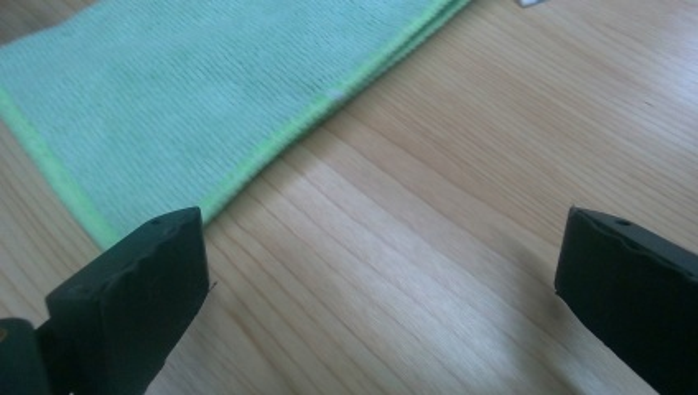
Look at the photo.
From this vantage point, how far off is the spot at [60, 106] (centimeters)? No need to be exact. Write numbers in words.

thirteen centimetres

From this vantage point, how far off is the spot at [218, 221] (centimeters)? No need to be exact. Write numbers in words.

twelve centimetres

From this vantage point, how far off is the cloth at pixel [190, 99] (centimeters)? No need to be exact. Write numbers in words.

thirteen centimetres

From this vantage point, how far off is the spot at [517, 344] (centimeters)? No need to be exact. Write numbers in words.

nine centimetres

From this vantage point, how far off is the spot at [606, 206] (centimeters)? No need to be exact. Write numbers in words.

eleven centimetres

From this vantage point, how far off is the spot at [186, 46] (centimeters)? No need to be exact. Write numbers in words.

fourteen centimetres

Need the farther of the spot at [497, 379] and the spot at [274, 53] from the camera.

the spot at [274, 53]

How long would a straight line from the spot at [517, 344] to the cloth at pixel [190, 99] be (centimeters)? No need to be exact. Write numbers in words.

thirteen centimetres

